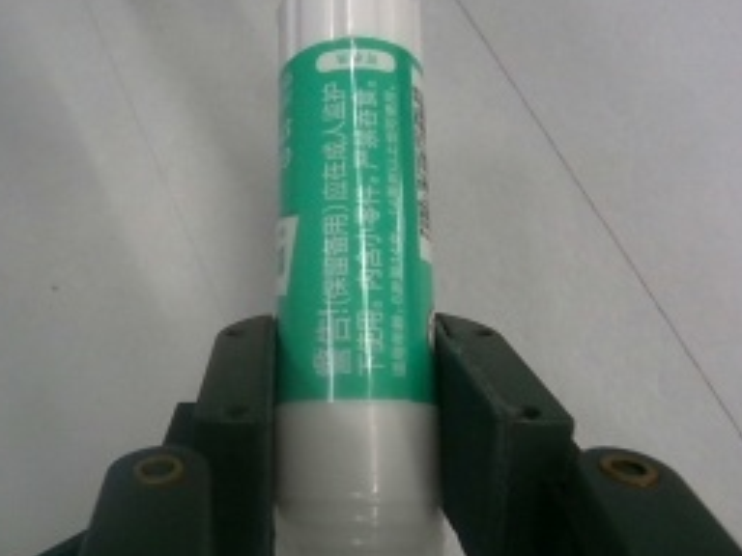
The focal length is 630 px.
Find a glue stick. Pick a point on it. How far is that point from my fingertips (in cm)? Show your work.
Where the fingertips would meet: pixel (347, 369), depth ≈ 11.2 cm
Glue stick: pixel (360, 528), depth ≈ 7.1 cm
Ahead = object depth − fingertip depth = 7.1 − 11.2 = -4.1 cm
Right of the fingertips ≈ -0.2 cm
Down from the fingertips ≈ 1.6 cm
Total distance = √(ahead² + right² + down²) = √((-4.1)² + (-0.2)² + 1.6²) = 4.4 cm
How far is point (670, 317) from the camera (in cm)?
14.2
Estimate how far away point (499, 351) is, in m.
0.082
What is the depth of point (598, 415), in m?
0.137
